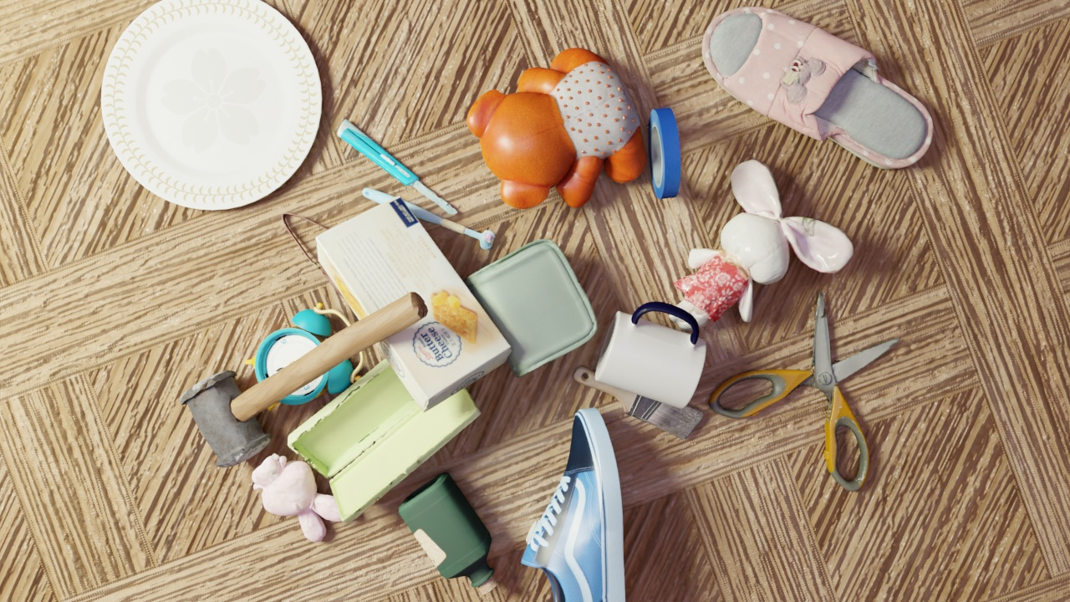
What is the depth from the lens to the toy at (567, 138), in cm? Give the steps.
Edges: (490, 170), (632, 98)
True size parallel to the image plane ≈ 17.0 cm
Size in pixels = sqrt((632 - 490)^2 + (170 - 98)^2) = 159 px
Focal length ≈ 770 px
Distance from the camera = focal length * true size / size in pixels = 770 * 17.0 / 159 = 82.3 cm
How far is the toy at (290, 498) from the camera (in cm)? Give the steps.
Edges: (257, 467), (325, 535)
True size parallel to the image plane ≈ 10.6 cm
Size in pixels = sqrt((325 - 257)^2 + (535 - 467)^2) = 96 px
Distance from the camera = focal length * true size / size in pixels = 770 * 10.6 / 96 = 85.0 cm
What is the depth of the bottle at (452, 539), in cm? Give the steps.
Edges: (420, 487), (490, 590)
True size parallel to the image plane ≈ 13.5 cm
Size in pixels = sqrt((490 - 420)^2 + (590 - 487)^2) = 125 px
Distance from the camera = focal length * true size / size in pixels = 770 * 13.5 / 125 = 83.2 cm
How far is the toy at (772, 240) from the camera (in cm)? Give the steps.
Edges: (777, 190), (678, 307)
True size parallel to the image plane ≈ 16.4 cm
Size in pixels = sqrt((777 - 678)^2 + (307 - 190)^2) = 153 px
Distance from the camera = focal length * true size / size in pixels = 770 * 16.4 / 153 = 82.5 cm
